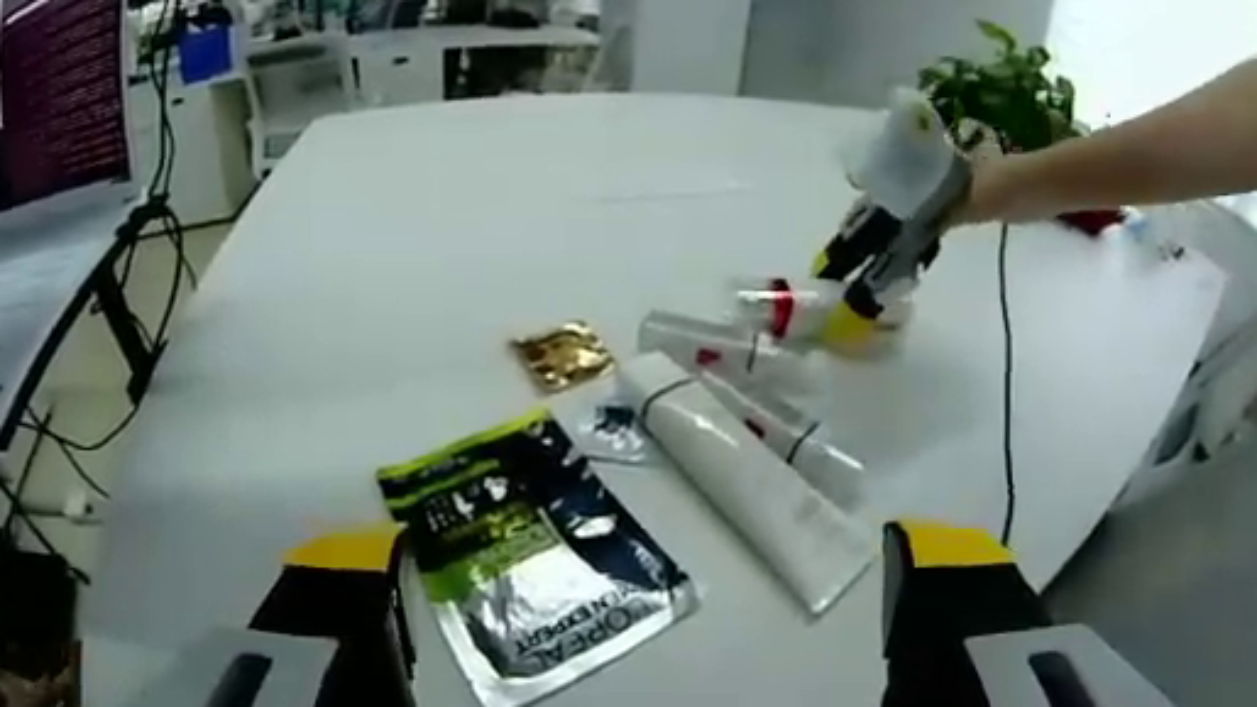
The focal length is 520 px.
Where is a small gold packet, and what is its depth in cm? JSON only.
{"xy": [561, 355], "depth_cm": 37.4}
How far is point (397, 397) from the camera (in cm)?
31.9
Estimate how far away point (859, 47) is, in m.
2.866
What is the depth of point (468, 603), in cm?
20.6
